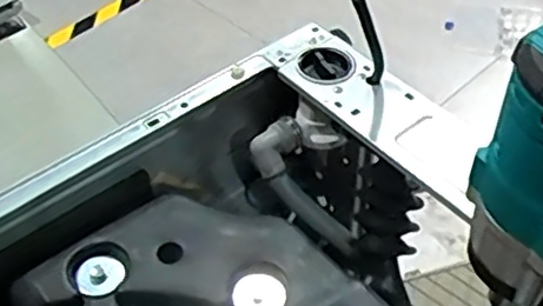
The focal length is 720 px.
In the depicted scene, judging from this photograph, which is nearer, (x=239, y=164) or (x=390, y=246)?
(x=390, y=246)

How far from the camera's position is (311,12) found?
179.2 centimetres

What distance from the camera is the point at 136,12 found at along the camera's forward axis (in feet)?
5.71

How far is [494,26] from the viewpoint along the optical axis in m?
1.61

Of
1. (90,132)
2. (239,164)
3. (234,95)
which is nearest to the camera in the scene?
(234,95)

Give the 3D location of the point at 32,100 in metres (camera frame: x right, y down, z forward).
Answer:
(-0.505, -0.112, 1.519)

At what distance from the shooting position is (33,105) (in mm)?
1511

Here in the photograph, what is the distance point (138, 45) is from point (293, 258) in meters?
1.12

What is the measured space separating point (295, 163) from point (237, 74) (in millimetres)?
183

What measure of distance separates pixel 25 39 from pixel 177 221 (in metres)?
1.10

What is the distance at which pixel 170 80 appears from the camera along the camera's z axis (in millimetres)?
1636

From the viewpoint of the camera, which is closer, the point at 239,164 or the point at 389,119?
the point at 389,119

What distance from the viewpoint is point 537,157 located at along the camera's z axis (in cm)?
26.7

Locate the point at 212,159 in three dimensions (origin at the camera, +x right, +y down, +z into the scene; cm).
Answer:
(-6.8, 0.7, 83.1)

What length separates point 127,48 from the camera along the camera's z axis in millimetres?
1654

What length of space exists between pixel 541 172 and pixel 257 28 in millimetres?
1529

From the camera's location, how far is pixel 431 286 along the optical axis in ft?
3.54

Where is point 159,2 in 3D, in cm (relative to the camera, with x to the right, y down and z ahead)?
(-27.7, -37.2, 176.6)

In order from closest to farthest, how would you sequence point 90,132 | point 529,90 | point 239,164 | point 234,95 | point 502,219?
point 529,90 < point 502,219 < point 234,95 < point 239,164 < point 90,132

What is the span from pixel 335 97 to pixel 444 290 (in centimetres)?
47.5

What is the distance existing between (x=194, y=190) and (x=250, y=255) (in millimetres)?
205

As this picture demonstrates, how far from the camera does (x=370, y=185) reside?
789 mm

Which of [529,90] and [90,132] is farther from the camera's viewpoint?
[90,132]
